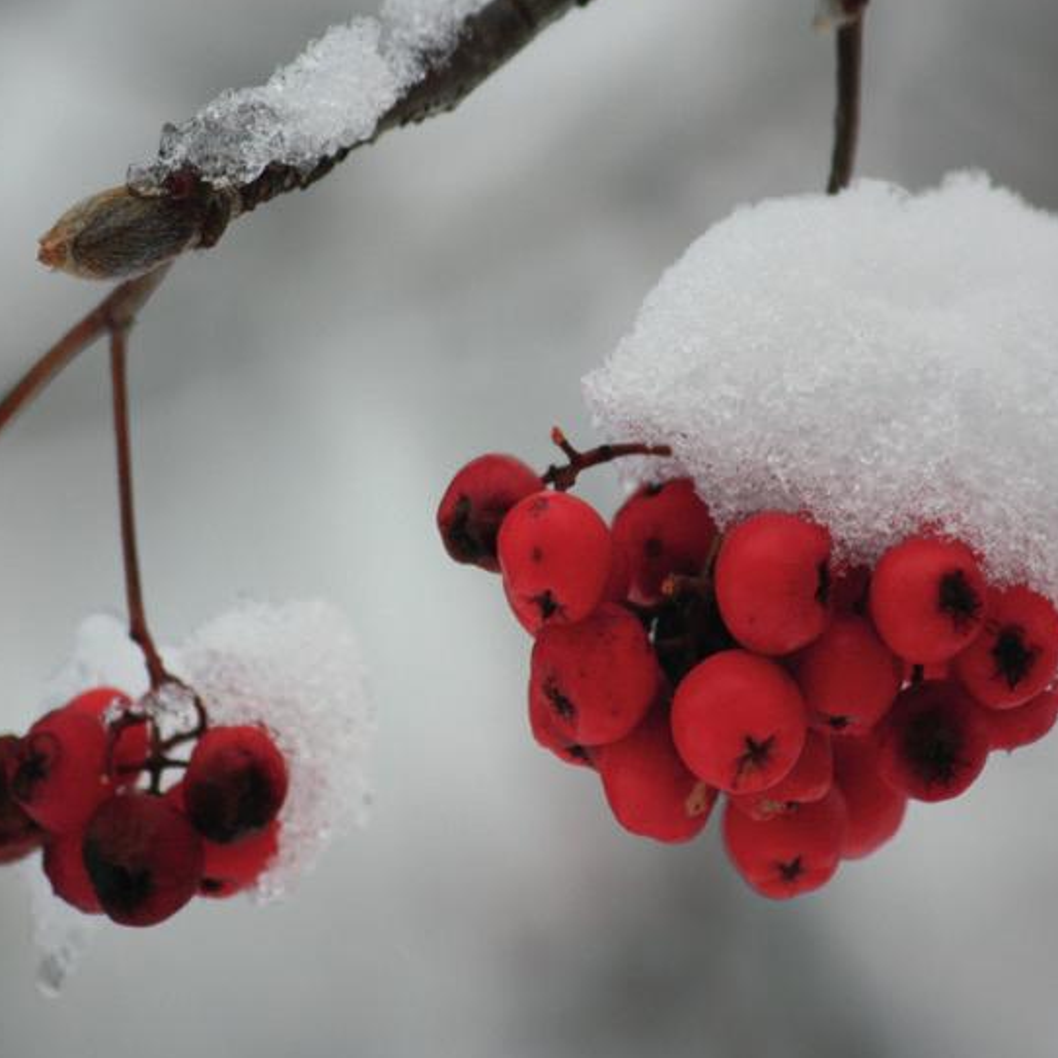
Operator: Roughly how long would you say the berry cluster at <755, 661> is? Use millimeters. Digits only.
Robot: 43
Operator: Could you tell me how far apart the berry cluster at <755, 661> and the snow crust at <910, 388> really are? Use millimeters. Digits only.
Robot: 23
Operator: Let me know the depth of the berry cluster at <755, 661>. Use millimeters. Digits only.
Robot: 112
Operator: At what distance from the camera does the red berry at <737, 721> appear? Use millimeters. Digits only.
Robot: 110
